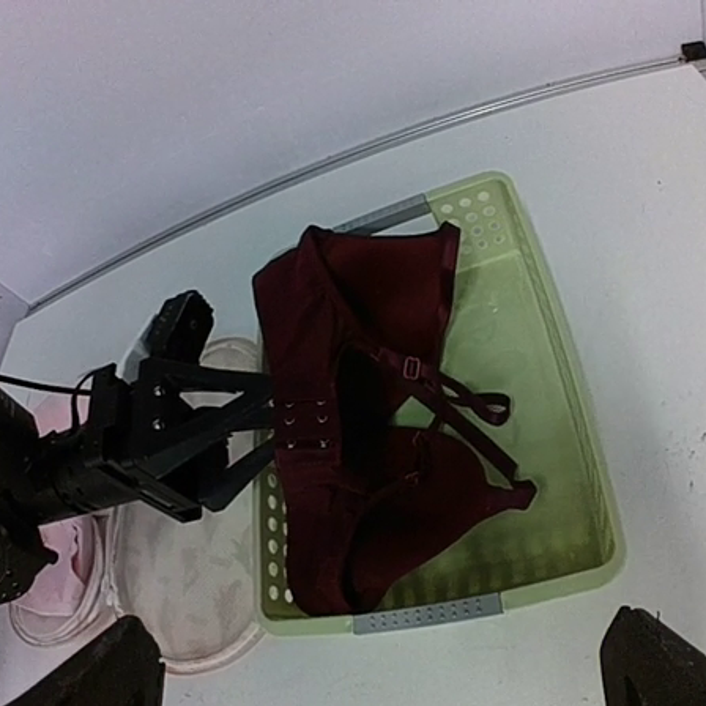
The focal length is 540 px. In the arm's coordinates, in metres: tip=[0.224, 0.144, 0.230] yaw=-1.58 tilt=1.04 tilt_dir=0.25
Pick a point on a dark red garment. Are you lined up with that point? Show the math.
Dark red garment: pixel (386, 508)
Going straight down, the gripper lands at: (552, 650)
Error right in the image: about -0.087 m
Error up in the image: about 0.094 m
Image right, in the arm's axes = (cos(yaw), sin(yaw)) = (cos(-1.58), sin(-1.58)) = (-0.009, -1.000)
Image up, in the arm's axes = (-sin(yaw), cos(yaw)) = (1.000, -0.009)
Move = error right * image right + error up * image up = -0.087 * (-0.009, -1.000) + 0.094 * (1.000, -0.009) = (0.095, 0.086) m
New position = tip + move = (0.224, 0.144) + (0.095, 0.086) = (0.319, 0.230) m
Length of the move = sqrt(0.095^2 + 0.086^2) = 0.128 m
Lined up (within 0.02 m)? 0.128 >= 0.02, so no
